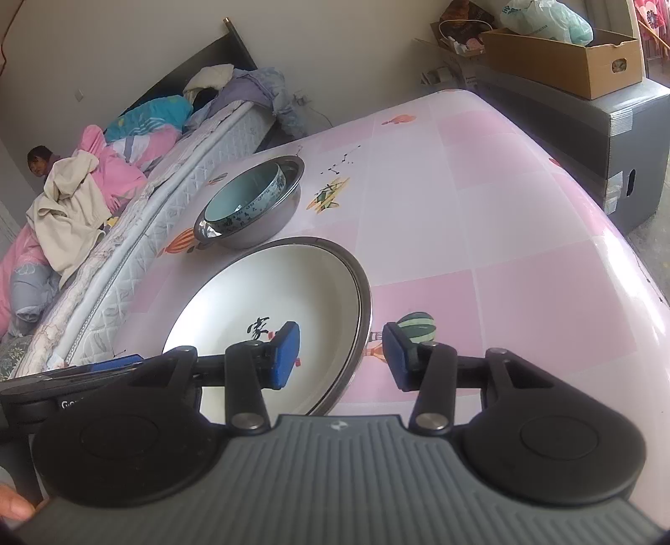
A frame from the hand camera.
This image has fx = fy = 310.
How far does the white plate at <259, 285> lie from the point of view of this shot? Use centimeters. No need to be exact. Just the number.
28
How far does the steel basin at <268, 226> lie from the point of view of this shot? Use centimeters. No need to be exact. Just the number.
35
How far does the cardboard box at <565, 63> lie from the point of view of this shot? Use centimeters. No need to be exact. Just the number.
44
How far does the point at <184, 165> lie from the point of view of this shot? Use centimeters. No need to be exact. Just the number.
94
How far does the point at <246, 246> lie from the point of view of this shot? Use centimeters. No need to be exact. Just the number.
37
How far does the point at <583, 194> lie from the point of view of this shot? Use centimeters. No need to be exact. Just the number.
22
